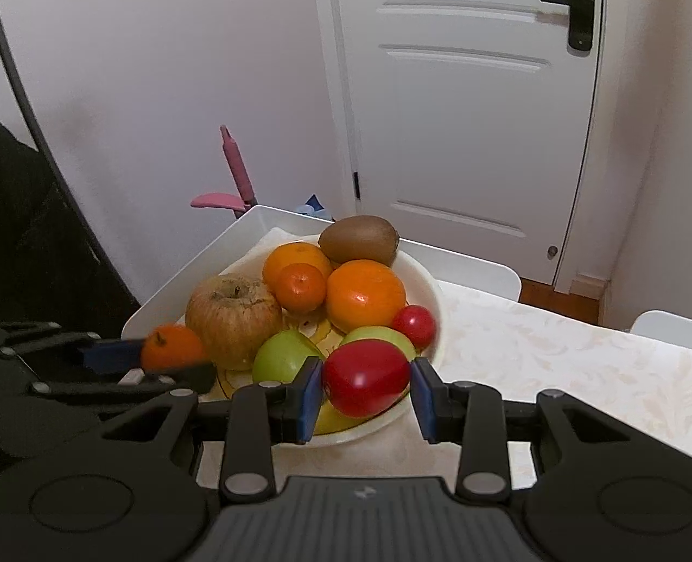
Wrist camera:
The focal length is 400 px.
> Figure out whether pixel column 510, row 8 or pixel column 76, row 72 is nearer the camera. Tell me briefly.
Pixel column 76, row 72 is the nearer one.
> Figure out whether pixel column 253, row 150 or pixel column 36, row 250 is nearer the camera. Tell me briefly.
Pixel column 36, row 250 is the nearer one.
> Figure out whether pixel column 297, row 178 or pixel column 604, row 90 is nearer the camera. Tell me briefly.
Pixel column 604, row 90 is the nearer one.
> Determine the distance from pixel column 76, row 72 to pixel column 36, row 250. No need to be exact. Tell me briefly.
Roughly 342 mm.
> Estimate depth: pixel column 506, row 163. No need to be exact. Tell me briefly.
About 1115 mm from the camera.
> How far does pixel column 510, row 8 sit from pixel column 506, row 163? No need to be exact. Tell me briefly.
I'd say 472 mm.
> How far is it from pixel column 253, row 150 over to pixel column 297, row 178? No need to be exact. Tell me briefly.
Around 232 mm, point to point.
